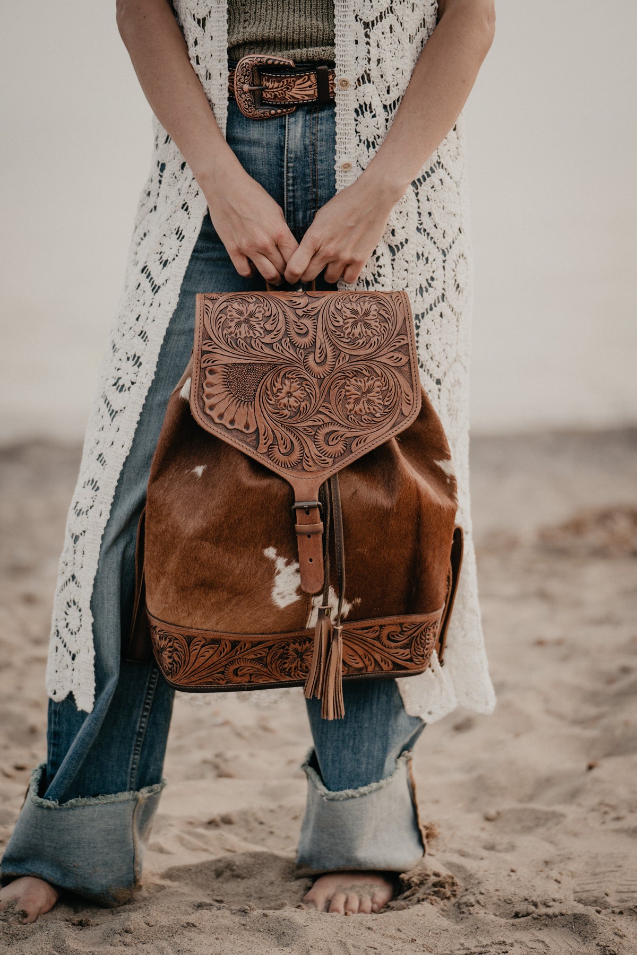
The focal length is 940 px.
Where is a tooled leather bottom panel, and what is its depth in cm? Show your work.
Position in the image: (287, 653)
Edges: (156, 659), (433, 644)
Apparent span = sqrt((433 - 156)^2 + (659 - 644)^2) = 277 px
Actual span: about 26.7 cm
Distance from the camera = focal length * actual span / apparent span = 940 * 26.7 / 277 = 90.6 cm
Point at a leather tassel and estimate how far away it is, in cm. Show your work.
Position in the image: (319, 653)
Edges: (310, 699), (327, 606)
Apparent span = sqrt((327 - 310)^2 + (699 - 606)^2) = 95 px
Actual span: about 8.7 cm
Distance from the camera = focal length * actual span / apparent span = 940 * 8.7 / 95 = 86.1 cm
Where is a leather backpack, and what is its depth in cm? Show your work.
Position in the image: (296, 502)
Edges: (276, 686), (322, 293)
Apparent span = sqrt((322 - 276)^2 + (686 - 293)^2) = 396 px
Actual span: about 37.5 cm
Distance from the camera = focal length * actual span / apparent span = 940 * 37.5 / 396 = 89.0 cm
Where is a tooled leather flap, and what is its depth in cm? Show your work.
Position in the image: (304, 377)
Edges: (194, 375), (418, 377)
Apparent span = sqrt((418 - 194)^2 + (377 - 375)^2) = 224 px
Actual span: about 21.5 cm
Distance from the camera = focal length * actual span / apparent span = 940 * 21.5 / 224 = 90.2 cm
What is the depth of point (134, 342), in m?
0.99
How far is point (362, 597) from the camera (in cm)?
89.9
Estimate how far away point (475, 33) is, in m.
0.98
